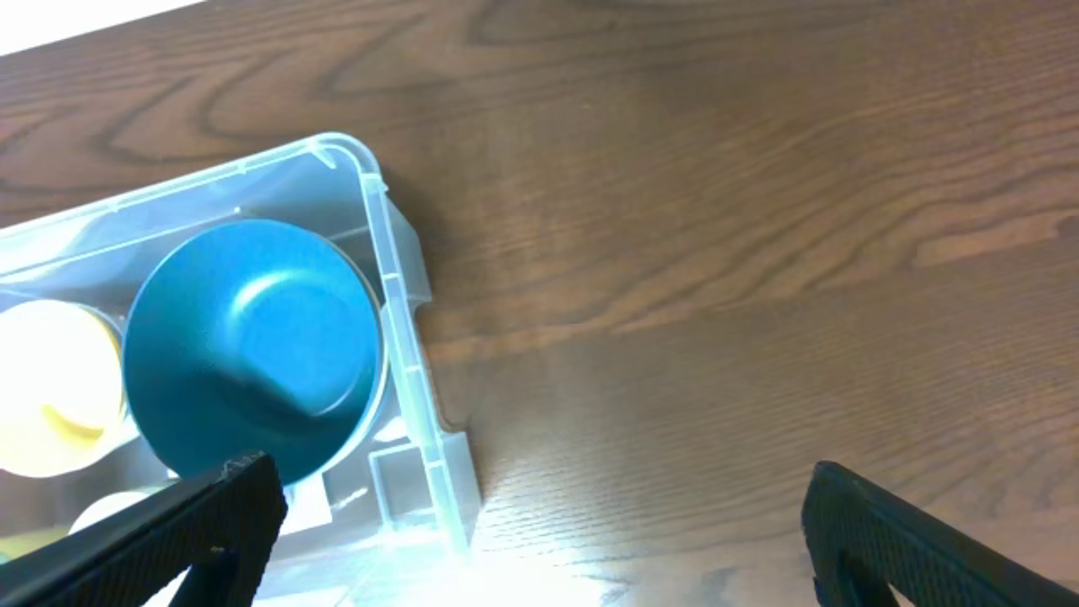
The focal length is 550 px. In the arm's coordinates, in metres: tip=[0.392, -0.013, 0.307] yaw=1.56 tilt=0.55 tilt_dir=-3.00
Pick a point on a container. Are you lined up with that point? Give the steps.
Container: pixel (376, 531)
Going straight down, the gripper lands at: (577, 396)
Error right in the picture ≈ -0.152 m
Error up in the picture ≈ -0.104 m
Picture right, in the arm's axes = (cos(yaw), sin(yaw)) = (cos(1.56), sin(1.56)) = (0.011, 1.000)
Picture up, in the arm's axes = (-sin(yaw), cos(yaw)) = (-1.000, 0.011)
Move = error right · picture right + error up · picture up = -0.152 · (0.011, 1.000) + (-0.104) · (-1.000, 0.011) = (0.102, -0.153) m
Goal = tip + move = (0.392, -0.013) + (0.102, -0.153) = (0.494, -0.166) m
Distance to move = √(0.102² + (-0.153)²) = 0.184 m
Lined up (within 0.02 m)? 0.184 ≥ 0.02, so no
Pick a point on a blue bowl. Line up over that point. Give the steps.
Blue bowl: pixel (253, 339)
Going straight down, the gripper lands at: (577, 396)
Error right in the picture ≈ -0.233 m
Error up in the picture ≈ 0.039 m
Picture right, in the arm's axes = (cos(yaw), sin(yaw)) = (cos(1.56), sin(1.56)) = (0.011, 1.000)
Picture up, in the arm's axes = (-sin(yaw), cos(yaw)) = (-1.000, 0.011)
Move = error right · picture right + error up · picture up = -0.233 · (0.011, 1.000) + 0.039 · (-1.000, 0.011) = (-0.042, -0.233) m
Goal = tip + move = (0.392, -0.013) + (-0.042, -0.233) = (0.350, -0.246) m
Distance to move = √((-0.042)² + (-0.233)²) = 0.237 m
Lined up to begin with (within 0.02 m)? 0.237 ≥ 0.02, so no
